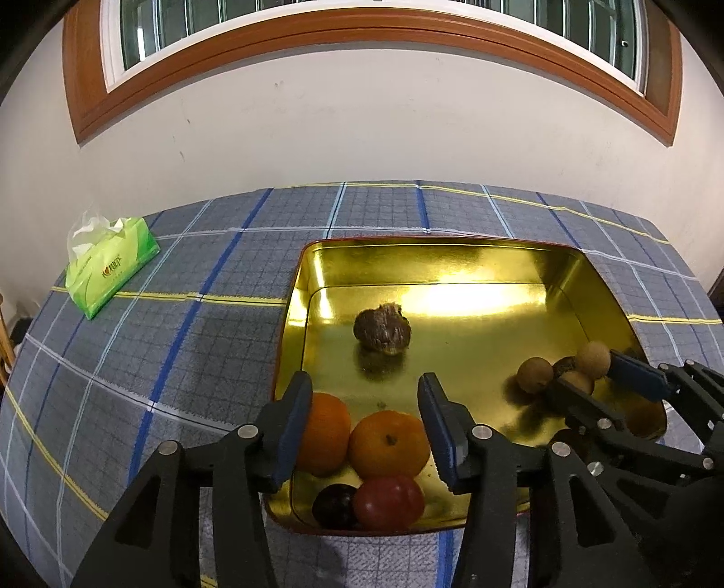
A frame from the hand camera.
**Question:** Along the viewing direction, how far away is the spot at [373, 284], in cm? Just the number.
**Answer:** 22.8

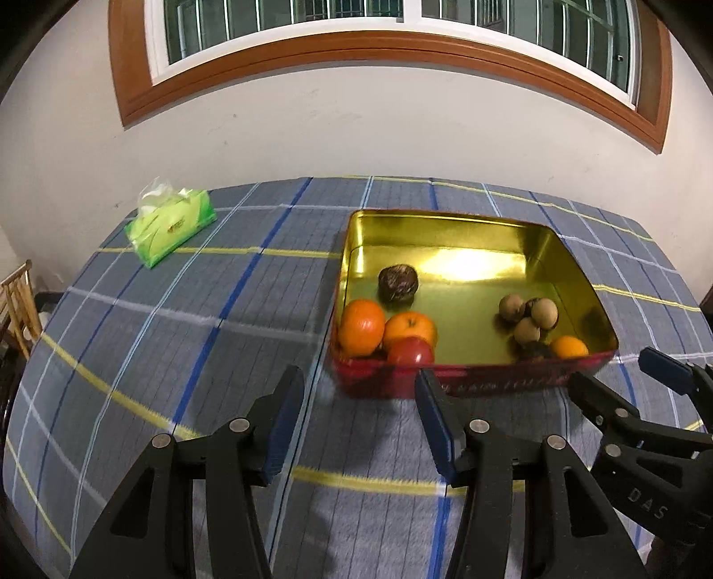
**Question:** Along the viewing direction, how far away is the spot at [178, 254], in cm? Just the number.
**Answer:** 32.7

